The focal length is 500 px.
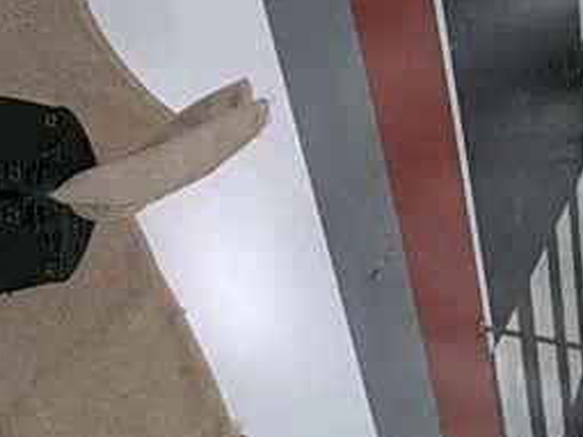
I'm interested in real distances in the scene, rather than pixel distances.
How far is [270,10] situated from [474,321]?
2473 millimetres

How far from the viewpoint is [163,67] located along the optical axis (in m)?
0.41

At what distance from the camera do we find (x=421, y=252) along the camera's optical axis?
2.74m

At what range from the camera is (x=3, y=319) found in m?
0.32

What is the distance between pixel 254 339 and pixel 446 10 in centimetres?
281.7

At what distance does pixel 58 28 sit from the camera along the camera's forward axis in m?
0.34

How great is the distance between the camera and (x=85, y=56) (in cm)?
35.9

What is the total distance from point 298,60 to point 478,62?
1827 millimetres

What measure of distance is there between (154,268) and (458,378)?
316.0 centimetres

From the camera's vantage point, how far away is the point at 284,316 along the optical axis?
1.811ft

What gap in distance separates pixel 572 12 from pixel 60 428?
606.9cm

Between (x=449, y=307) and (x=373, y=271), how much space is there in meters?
0.89

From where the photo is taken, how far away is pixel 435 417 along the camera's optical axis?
298.7 cm

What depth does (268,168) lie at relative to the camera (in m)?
0.52

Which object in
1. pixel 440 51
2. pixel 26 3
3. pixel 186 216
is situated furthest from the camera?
pixel 440 51

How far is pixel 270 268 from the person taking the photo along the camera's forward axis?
532 mm

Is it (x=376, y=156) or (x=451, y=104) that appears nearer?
(x=376, y=156)

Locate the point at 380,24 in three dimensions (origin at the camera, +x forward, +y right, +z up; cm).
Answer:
(232.3, 42.1, 92.2)

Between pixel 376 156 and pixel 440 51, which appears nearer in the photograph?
pixel 376 156

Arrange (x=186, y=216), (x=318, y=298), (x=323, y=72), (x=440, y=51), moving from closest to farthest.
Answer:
(x=186, y=216)
(x=318, y=298)
(x=323, y=72)
(x=440, y=51)

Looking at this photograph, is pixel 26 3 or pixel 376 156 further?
pixel 376 156

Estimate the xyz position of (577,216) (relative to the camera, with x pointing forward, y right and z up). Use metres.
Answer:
(5.384, 3.022, 0.029)

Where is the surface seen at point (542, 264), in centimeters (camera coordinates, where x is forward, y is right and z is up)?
(443.7, 218.6, -39.5)
